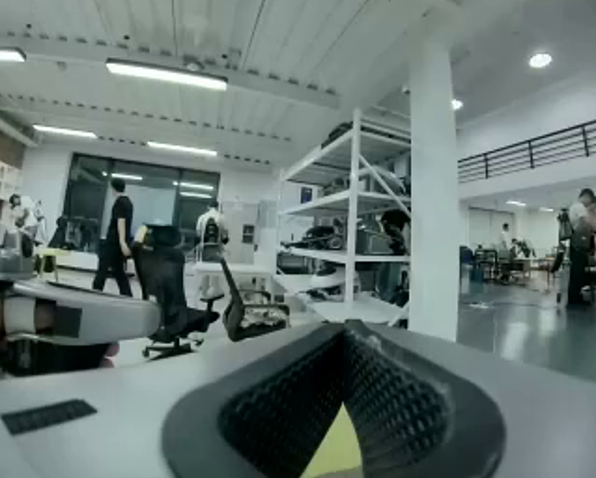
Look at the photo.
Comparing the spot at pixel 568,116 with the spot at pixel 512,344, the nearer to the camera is the spot at pixel 512,344.
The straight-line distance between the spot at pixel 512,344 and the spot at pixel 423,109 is 7 feet.
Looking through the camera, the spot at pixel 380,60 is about 7 feet away.
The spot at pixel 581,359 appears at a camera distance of 4 feet.
